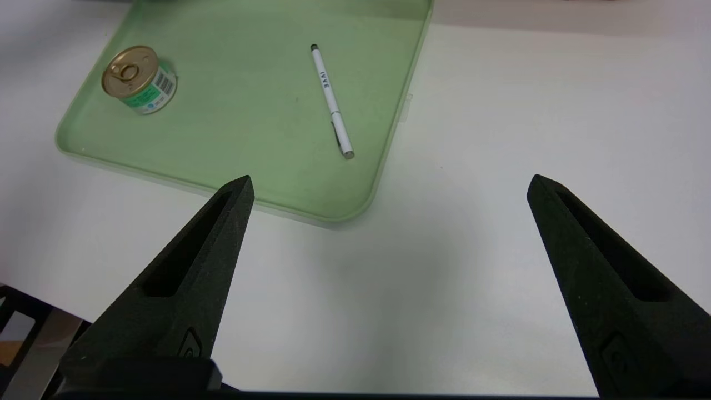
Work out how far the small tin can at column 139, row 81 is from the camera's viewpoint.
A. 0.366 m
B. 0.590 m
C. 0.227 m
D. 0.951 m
A
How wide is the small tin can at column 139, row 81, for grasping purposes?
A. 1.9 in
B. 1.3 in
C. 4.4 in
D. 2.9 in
D
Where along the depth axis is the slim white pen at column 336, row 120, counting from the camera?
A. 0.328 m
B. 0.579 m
A
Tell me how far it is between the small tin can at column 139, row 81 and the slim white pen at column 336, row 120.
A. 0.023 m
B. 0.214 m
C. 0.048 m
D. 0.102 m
B
